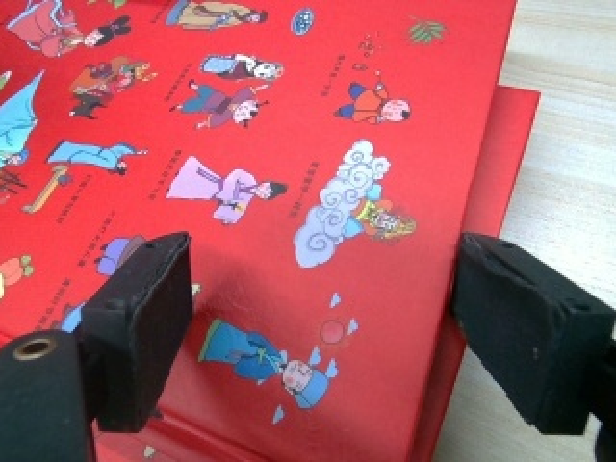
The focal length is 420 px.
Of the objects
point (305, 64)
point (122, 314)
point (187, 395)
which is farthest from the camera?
point (305, 64)

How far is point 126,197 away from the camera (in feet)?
0.42

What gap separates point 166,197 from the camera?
12.5cm

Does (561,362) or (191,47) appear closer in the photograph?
(561,362)

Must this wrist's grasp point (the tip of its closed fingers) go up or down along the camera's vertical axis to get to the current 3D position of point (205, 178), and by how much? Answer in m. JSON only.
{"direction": "up", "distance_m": 0.024}

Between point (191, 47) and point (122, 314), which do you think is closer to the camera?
point (122, 314)

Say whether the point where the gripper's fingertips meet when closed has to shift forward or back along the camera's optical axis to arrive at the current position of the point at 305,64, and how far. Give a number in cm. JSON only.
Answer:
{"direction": "forward", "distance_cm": 3.0}

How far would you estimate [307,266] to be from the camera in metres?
0.11

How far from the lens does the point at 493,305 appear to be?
7.8cm

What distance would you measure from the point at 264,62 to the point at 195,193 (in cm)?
5.7

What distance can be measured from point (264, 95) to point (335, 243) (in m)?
0.06

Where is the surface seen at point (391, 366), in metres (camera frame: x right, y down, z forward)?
(0.016, 0.026, 0.082)

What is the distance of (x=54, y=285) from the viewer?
11.6cm

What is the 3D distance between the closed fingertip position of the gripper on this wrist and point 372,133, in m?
0.04

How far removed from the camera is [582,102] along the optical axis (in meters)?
0.16

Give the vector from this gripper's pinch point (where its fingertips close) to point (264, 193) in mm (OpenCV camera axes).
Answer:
(-15, -19, 7)

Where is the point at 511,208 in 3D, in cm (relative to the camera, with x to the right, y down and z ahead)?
(7.0, -0.8, 14.7)

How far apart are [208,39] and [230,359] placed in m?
0.12

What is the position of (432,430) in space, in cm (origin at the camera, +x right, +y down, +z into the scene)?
(2.5, 4.0, 8.6)

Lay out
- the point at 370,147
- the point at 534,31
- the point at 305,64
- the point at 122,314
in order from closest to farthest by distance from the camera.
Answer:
the point at 122,314 → the point at 370,147 → the point at 305,64 → the point at 534,31

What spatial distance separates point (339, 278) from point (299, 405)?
3.3 cm

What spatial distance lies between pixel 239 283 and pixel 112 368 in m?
0.04

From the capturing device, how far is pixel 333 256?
10.7 centimetres

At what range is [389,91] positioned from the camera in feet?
0.43

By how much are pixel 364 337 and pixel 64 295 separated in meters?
0.08

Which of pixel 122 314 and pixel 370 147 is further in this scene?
pixel 370 147

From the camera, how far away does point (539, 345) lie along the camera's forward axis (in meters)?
0.07
